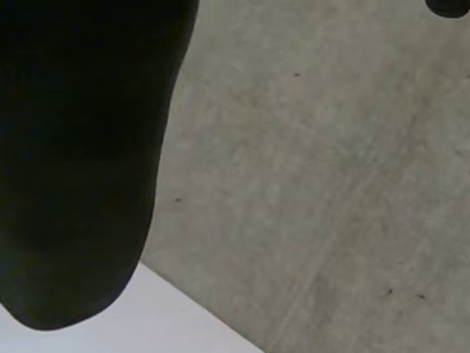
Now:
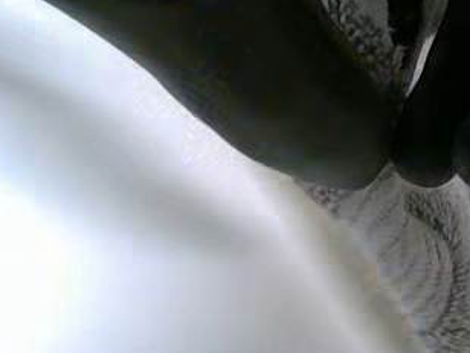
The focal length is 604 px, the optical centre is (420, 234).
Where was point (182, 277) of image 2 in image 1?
out of view
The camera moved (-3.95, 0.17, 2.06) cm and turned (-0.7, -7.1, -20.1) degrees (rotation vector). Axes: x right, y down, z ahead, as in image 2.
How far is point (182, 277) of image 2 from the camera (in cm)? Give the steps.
In image 1: out of view, so can't triangulate
Depth: about 55.2 cm
